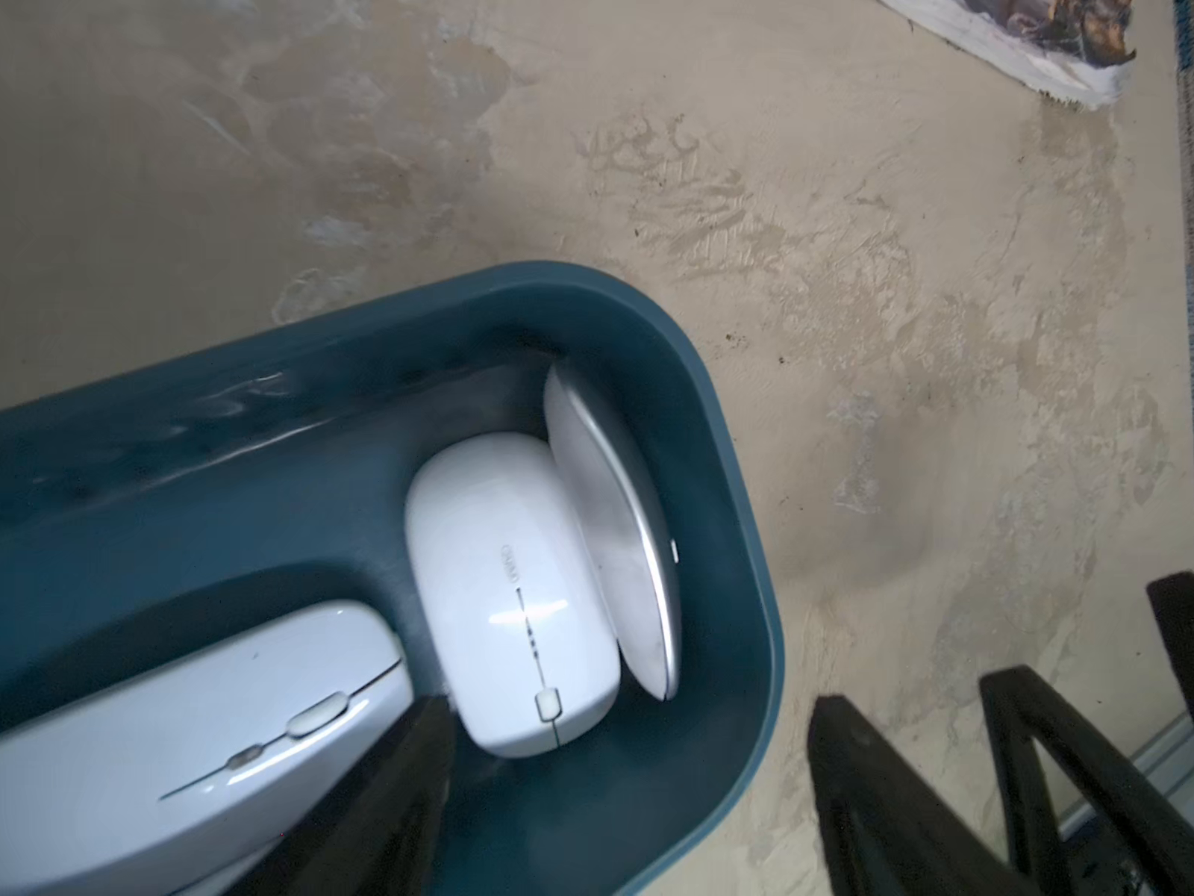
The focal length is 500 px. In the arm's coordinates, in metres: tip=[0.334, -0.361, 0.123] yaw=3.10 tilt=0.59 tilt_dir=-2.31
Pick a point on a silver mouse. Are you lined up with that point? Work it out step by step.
Silver mouse: at (616, 535)
Where the gripper would land: (554, 602)
Offset right in the picture ≈ 0.016 m
Offset up in the picture ≈ 0.021 m
Picture right, in the arm's axes = (cos(yaw), sin(yaw)) = (cos(3.10), sin(3.10)) = (-0.999, 0.042)
Picture up, in the arm's axes = (-sin(yaw), cos(yaw)) = (-0.042, -0.999)
Move = offset right × picture right + offset up × picture up = 0.016 × (-0.999, 0.042) + 0.021 × (-0.042, -0.999) = (-0.017, -0.020) m
Target = tip + move = (0.334, -0.361) + (-0.017, -0.020) = (0.317, -0.381) m
Distance to move = √((-0.017)² + (-0.020)²) = 0.026 m
Lined up (within 0.02 m)? 0.026 ≥ 0.02, so no
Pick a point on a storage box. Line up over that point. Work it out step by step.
Storage box: at (254, 464)
Where the gripper would land: (554, 602)
Offset right in the picture ≈ -0.083 m
Offset up in the picture ≈ 0.041 m
Picture right, in the arm's axes = (cos(yaw), sin(yaw)) = (cos(3.10), sin(3.10)) = (-0.999, 0.042)
Picture up, in the arm's axes = (-sin(yaw), cos(yaw)) = (-0.042, -0.999)
Move = offset right × picture right + offset up × picture up = -0.083 × (-0.999, 0.042) + 0.041 × (-0.042, -0.999) = (0.081, -0.044) m
Target = tip + move = (0.334, -0.361) + (0.081, -0.044) = (0.415, -0.405) m
Distance to move = √(0.081² + (-0.044)²) = 0.092 m
Lined up already (within 0.02 m)? 0.092 ≥ 0.02, so no
